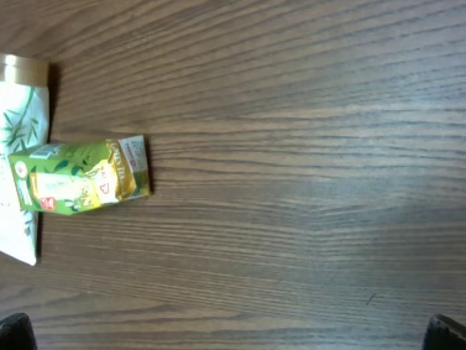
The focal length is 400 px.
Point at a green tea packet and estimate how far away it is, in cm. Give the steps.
Pixel: (74, 178)
Edges: (76, 144), (82, 210)
Size in pixels = sqrt((82 - 76)**2 + (210 - 144)**2) = 66 px
Physical size ~ 6.2 cm
Distance = focal length * physical size / size in pixels = 400 * 6.2 / 66 = 37.6 cm
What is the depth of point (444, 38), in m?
0.26
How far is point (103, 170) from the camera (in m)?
0.33
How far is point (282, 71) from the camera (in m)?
0.31
